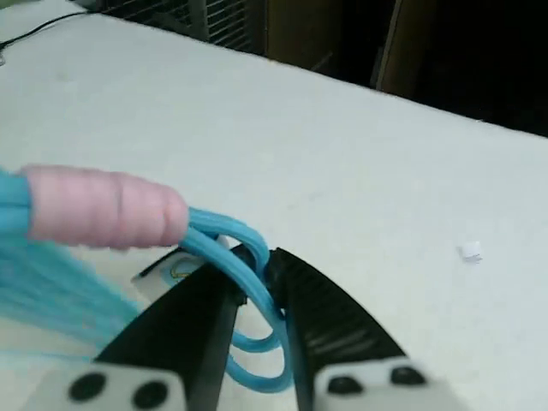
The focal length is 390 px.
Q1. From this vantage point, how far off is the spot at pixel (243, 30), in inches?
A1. About 40.1 in

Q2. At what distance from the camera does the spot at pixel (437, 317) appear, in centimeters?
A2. About 21.8 cm

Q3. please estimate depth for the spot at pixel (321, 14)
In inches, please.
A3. About 48.4 in

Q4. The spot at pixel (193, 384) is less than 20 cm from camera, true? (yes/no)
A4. Yes

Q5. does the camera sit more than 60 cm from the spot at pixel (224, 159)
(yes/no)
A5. No

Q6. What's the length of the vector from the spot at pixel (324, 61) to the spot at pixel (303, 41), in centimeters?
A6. About 20.7 cm

